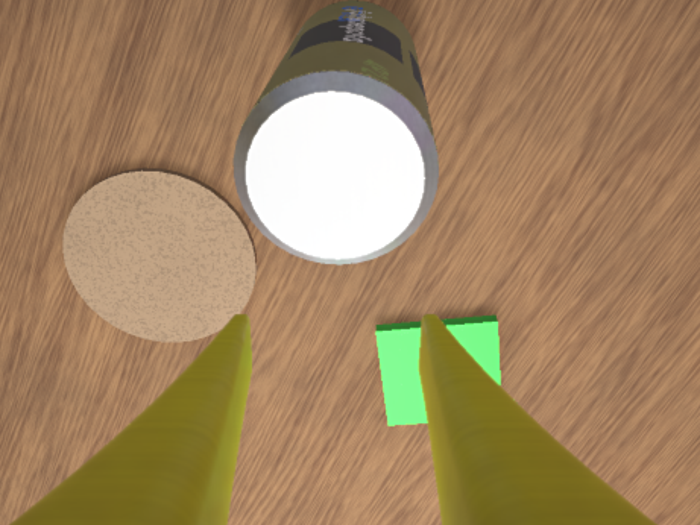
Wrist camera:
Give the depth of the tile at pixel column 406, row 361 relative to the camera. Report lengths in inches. 14.1 in
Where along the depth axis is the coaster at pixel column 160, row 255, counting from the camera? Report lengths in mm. 338 mm
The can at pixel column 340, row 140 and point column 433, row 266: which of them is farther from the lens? point column 433, row 266
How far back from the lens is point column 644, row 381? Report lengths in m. 0.366 m
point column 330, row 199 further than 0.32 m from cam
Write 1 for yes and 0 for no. 0
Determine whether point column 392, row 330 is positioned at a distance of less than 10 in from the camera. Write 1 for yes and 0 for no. 0
